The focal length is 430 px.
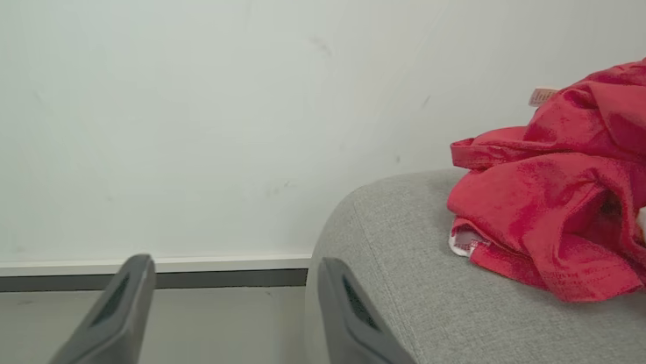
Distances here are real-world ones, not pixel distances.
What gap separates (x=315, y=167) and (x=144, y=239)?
1.100ft

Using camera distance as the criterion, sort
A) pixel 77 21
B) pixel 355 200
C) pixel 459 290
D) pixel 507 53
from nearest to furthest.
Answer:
pixel 459 290 < pixel 355 200 < pixel 77 21 < pixel 507 53

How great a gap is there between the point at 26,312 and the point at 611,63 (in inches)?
41.39

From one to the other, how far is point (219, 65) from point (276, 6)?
0.111 m

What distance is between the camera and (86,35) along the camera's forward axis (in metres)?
0.583

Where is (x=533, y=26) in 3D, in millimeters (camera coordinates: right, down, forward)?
(285, -212, 676)

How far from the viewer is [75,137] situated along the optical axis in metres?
0.638

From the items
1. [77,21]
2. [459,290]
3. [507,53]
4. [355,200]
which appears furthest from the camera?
[507,53]

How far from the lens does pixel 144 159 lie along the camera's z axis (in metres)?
0.670

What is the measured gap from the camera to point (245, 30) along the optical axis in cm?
61.7

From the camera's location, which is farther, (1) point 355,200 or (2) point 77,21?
(2) point 77,21

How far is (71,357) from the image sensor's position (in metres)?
0.066

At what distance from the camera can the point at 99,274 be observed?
74.6 centimetres

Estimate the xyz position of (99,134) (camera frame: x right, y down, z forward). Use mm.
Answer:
(-354, -79, 642)

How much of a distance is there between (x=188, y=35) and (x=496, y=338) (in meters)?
0.541

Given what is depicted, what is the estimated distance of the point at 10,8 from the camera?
551mm

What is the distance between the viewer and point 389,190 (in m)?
0.451

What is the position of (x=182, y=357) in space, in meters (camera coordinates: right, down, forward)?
(-0.226, 0.285, 0.641)

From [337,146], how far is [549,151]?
40.6 centimetres

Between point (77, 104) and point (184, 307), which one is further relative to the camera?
point (184, 307)

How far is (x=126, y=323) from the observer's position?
76 mm

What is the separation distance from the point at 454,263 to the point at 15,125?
66.4 centimetres
